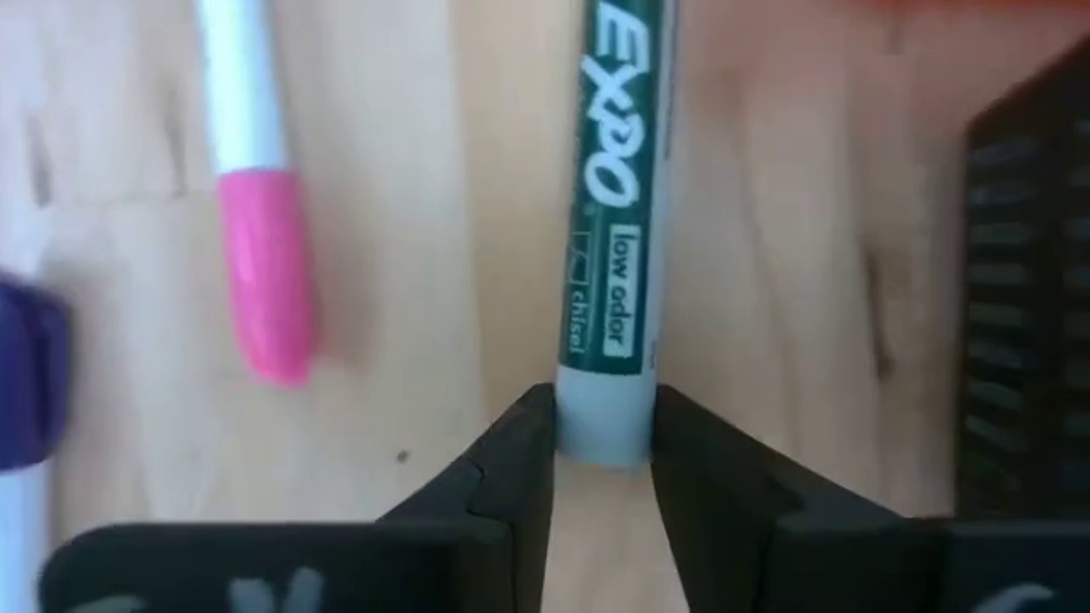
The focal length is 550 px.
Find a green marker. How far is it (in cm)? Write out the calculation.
Pixel: (612, 223)
Edges: (570, 228), (662, 234)
Apparent size = √((662 − 570)² + (234 − 228)²) = 92 px
True size ≈ 1.5 cm
Distance from the camera = focal length × true size ÷ apparent size = 550 × 1.5 ÷ 92 = 9.0 cm
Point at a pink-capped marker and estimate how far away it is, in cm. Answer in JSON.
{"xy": [261, 189], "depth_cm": 9.3}
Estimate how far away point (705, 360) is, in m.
0.108
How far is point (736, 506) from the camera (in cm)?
6.5
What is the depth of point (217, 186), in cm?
10.4
